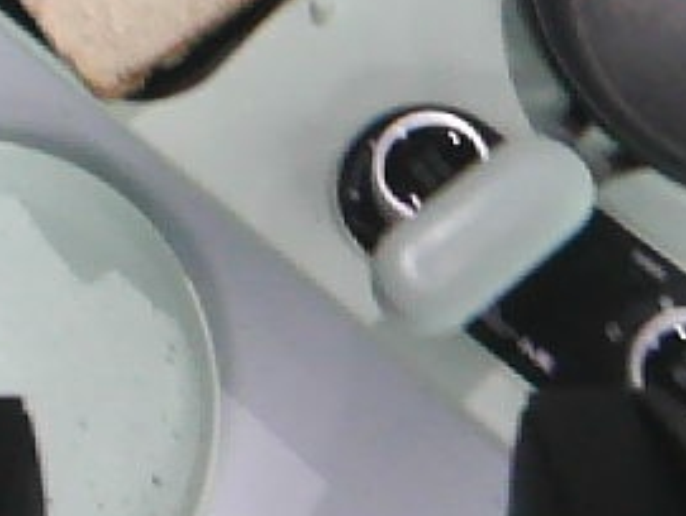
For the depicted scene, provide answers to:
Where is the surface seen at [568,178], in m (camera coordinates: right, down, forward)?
(0.057, -0.020, 0.319)

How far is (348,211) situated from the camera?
0.35 metres

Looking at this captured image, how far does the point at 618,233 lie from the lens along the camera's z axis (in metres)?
0.35

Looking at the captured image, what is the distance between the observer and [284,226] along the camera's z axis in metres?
0.35

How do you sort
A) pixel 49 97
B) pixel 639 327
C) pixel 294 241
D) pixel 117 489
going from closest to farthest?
pixel 639 327, pixel 294 241, pixel 117 489, pixel 49 97

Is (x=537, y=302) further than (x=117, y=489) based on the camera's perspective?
No

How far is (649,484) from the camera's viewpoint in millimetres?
101

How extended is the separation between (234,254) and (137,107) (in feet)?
0.23

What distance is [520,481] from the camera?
0.375ft

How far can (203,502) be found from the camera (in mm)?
370

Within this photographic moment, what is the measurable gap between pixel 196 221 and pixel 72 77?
2.87 inches

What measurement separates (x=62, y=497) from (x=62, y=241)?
81mm

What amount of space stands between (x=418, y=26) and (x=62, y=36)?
10.4 centimetres

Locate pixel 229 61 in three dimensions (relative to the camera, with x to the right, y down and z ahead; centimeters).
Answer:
(-3.3, -5.8, 36.3)

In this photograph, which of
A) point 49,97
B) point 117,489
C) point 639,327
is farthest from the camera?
point 49,97

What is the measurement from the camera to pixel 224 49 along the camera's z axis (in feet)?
1.20

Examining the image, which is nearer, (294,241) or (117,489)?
(294,241)

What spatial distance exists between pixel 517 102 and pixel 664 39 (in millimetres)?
45

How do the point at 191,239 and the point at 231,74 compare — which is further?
the point at 191,239

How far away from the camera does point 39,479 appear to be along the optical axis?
4.49 inches

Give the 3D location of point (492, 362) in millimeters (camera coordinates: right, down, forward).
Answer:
(39, 28, 340)

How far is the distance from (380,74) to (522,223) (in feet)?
0.24

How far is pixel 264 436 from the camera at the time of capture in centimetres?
39.6
